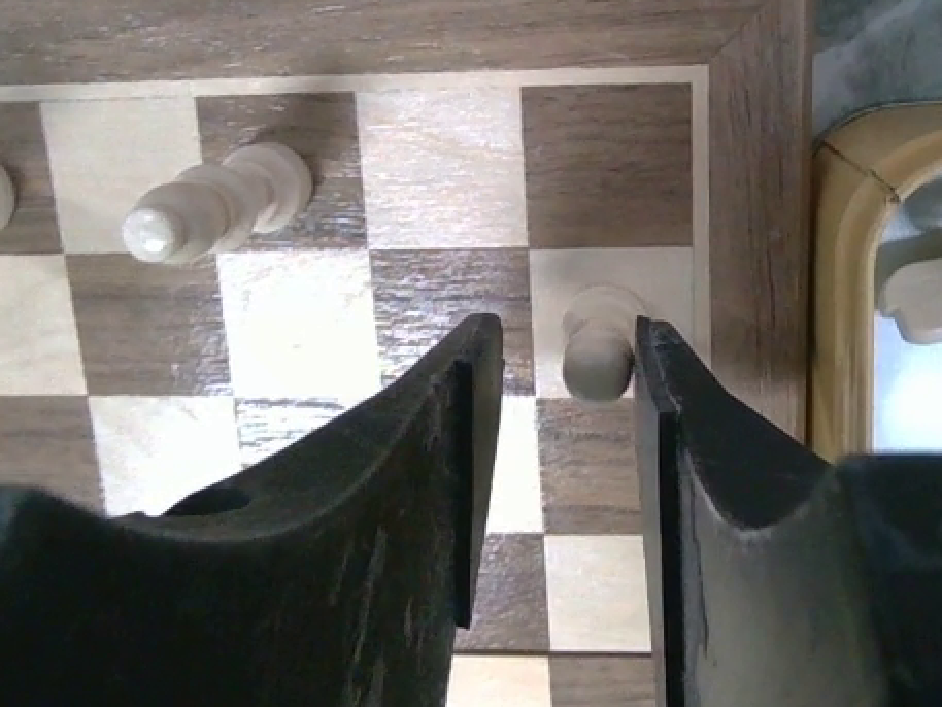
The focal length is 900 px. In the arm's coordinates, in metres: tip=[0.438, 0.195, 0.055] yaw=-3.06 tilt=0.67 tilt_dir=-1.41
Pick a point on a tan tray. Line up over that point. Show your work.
Tan tray: pixel (897, 145)
Where the gripper would land: (573, 318)
Gap right in the picture ~ 0.053 m
Gap up in the picture ~ 0.032 m
Picture right, in the arm's axes = (cos(yaw), sin(yaw)) = (cos(-3.06), sin(-3.06)) = (-0.997, -0.082)
Picture up, in the arm's axes = (-sin(yaw), cos(yaw)) = (0.082, -0.997)
Move = gap right * picture right + gap up * picture up = 0.053 * (-0.997, -0.082) + 0.032 * (0.082, -0.997) = (-0.050, -0.036) m
Target = tip + move = (0.438, 0.195) + (-0.050, -0.036) = (0.388, 0.159) m
Distance to move = sqrt((-0.050)**2 + (-0.036)**2) = 0.062 m
Lined up to begin with (within 0.02 m)? 0.062 >= 0.02, so no
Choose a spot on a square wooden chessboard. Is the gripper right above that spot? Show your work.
Square wooden chessboard: pixel (532, 93)
Where the gripper would land: (573, 318)
Gap right in the picture ~ -0.008 m
Gap up in the picture ~ 0.039 m
Picture right, in the arm's axes = (cos(yaw), sin(yaw)) = (cos(-3.06), sin(-3.06)) = (-0.997, -0.082)
Picture up, in the arm's axes = (-sin(yaw), cos(yaw)) = (0.082, -0.997)
Move = gap right * picture right + gap up * picture up = -0.008 * (-0.997, -0.082) + 0.039 * (0.082, -0.997) = (0.011, -0.038) m
Target = tip + move = (0.438, 0.195) + (0.011, -0.038) = (0.449, 0.157) m
Distance to move = sqrt(0.011**2 + (-0.038)**2) = 0.040 m
Lined up (within 0.02 m)? 0.040 >= 0.02, so no
